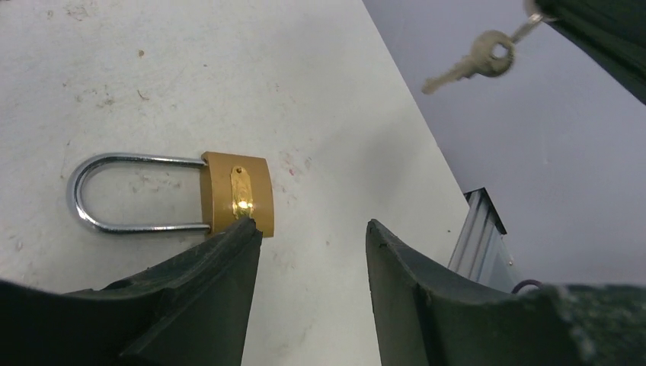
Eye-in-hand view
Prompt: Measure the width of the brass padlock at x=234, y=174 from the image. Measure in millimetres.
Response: I'd say 45 mm.

